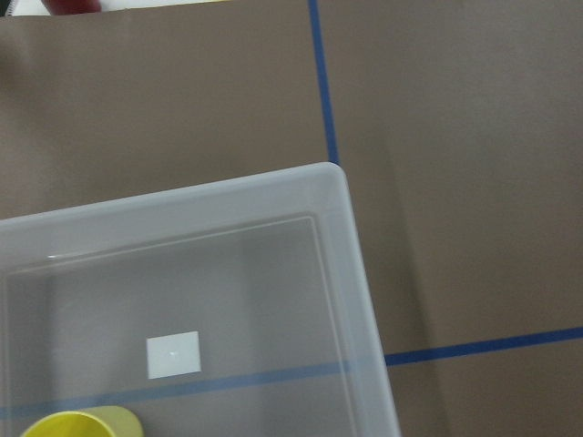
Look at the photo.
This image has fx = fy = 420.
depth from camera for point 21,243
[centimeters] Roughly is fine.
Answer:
roughly 34 cm
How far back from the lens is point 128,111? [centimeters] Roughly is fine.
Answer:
roughly 43 cm
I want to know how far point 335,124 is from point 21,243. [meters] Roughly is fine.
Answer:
roughly 0.30 m
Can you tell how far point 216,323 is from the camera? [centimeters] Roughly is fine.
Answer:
roughly 38 cm
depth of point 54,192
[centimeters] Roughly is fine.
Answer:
roughly 41 cm
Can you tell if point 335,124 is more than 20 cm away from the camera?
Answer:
yes
